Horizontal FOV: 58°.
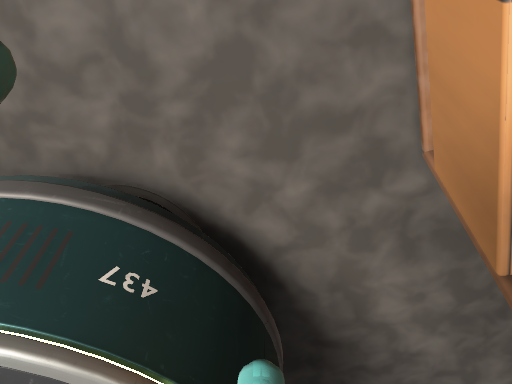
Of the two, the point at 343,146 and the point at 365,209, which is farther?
the point at 365,209

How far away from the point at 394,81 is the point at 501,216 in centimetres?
20.5

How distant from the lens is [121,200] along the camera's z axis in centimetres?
44.3

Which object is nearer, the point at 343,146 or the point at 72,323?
the point at 72,323

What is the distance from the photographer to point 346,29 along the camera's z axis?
1.358 ft

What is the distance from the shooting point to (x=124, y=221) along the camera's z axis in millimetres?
428

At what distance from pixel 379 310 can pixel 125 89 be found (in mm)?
422

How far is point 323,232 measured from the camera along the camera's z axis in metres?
0.54

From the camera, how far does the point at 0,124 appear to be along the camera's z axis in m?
0.47

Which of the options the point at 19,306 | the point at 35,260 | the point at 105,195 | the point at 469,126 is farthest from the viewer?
the point at 105,195

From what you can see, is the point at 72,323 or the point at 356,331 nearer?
the point at 72,323

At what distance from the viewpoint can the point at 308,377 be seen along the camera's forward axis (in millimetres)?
692

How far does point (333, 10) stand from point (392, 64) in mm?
76

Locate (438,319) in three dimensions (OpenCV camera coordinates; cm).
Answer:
(24.6, 17.2, 61.6)

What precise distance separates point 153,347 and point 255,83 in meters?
0.26

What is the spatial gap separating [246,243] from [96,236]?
202 millimetres

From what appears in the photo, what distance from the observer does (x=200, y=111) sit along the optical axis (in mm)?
461

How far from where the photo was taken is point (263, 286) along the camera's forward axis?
23.28 inches

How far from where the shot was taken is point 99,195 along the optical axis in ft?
1.43

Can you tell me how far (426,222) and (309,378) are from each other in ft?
1.05

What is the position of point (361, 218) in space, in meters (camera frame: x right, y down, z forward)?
(0.122, 0.031, 0.528)

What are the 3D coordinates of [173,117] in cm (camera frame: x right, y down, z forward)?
(-8.4, -7.6, 46.5)

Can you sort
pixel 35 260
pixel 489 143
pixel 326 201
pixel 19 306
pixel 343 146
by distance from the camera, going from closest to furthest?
pixel 489 143 → pixel 19 306 → pixel 35 260 → pixel 343 146 → pixel 326 201
